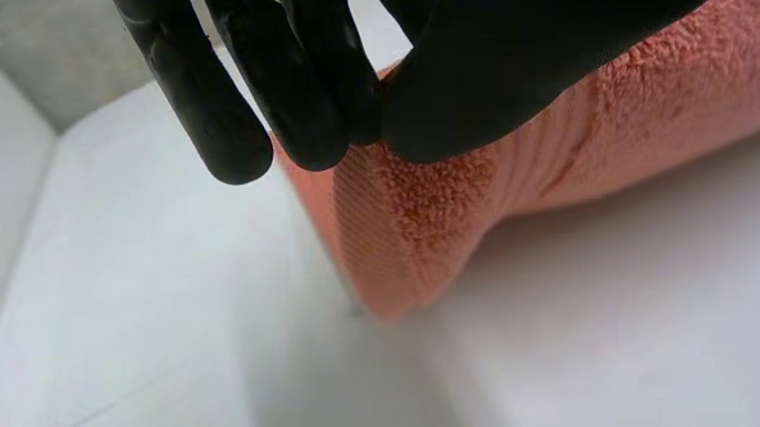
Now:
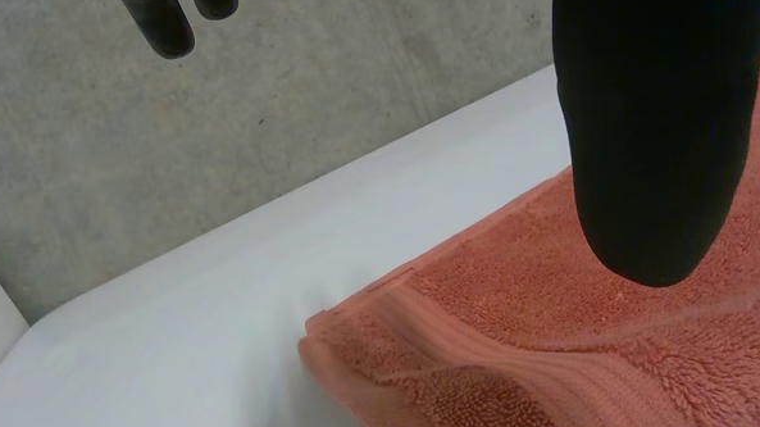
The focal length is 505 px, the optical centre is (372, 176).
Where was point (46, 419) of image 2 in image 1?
[120, 195]
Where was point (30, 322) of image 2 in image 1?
[57, 132]
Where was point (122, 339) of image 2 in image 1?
[158, 140]
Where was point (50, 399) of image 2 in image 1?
[115, 183]
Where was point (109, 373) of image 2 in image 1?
[159, 164]
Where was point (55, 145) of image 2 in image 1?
out of view
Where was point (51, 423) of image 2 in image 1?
[126, 197]
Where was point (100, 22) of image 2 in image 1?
out of view
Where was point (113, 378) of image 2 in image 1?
[165, 167]
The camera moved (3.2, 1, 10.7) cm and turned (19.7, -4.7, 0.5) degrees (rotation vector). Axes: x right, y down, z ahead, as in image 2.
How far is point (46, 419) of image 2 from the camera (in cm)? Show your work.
In image 1: (120, 195)
Lens distortion: small
Without the rotation = (120, 195) rotated by (-19.7, 4.7, -0.5) degrees = (154, 376)
Parallax in x = 154 − 46 = 108 px
Pixels from centre = 154 − 372 = -218 px
Depth = (focal length × move right − pixels from centre × move ahead) ÷ parallax = (505 × 3.2 − (-218) × 10.7) ÷ 108 = (1616 − (-2332.6)) ÷ 108 = 3948.6 ÷ 108 = 36.6 cm
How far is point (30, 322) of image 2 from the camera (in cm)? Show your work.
In image 1: (57, 132)
Lens distortion: small
Without the rotation = (57, 132) rotated by (-19.7, 4.7, -0.5) degrees = (104, 309)
Parallax in x = 104 − 30 = 74 px
Pixels from centre = 104 − 372 = -268 px
Depth = (focal length × move right − pixels from centre × move ahead) ÷ parallax = (505 × 3.2 − (-268) × 10.7) ÷ 74 = (1616 − (-2867.6)) ÷ 74 = 4483.6 ÷ 74 = 60.6 cm
